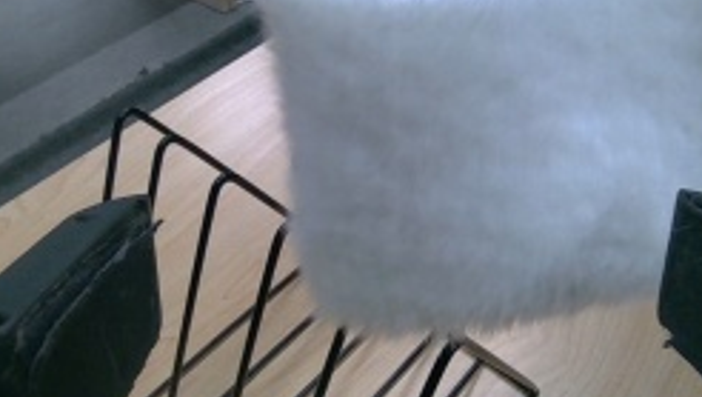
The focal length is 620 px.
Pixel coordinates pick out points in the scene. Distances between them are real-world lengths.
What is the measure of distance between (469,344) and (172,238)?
20.9cm

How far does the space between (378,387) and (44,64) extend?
1.571m

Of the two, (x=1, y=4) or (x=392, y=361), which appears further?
(x=1, y=4)

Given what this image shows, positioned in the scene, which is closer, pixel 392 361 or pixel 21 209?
pixel 392 361

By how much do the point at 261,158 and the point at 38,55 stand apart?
1.431 m

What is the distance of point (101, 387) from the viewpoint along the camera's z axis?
0.256ft

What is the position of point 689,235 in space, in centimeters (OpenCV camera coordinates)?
(4.8, 0.5, 8.8)

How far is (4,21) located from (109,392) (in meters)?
2.006

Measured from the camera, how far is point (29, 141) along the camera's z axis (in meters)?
1.405

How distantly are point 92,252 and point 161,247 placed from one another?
0.358 metres

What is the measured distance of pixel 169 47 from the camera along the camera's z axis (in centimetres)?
165.0

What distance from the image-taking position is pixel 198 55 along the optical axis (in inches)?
64.90

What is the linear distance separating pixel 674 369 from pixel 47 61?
1.673 metres

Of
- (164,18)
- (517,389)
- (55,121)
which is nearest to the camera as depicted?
(517,389)

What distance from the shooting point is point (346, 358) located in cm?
35.8

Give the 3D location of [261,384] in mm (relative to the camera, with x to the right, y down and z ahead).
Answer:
(-51, 104, 349)

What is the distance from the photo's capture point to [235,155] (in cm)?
47.8

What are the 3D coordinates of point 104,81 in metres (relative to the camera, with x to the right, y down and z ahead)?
(-0.623, -0.295, 1.550)

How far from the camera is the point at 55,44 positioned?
166.7 centimetres

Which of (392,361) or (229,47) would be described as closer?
(392,361)

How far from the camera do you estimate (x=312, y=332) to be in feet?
1.215

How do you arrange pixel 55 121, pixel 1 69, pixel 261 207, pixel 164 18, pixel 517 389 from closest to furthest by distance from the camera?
pixel 517 389 < pixel 261 207 < pixel 55 121 < pixel 1 69 < pixel 164 18

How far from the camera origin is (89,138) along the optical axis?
1406 mm
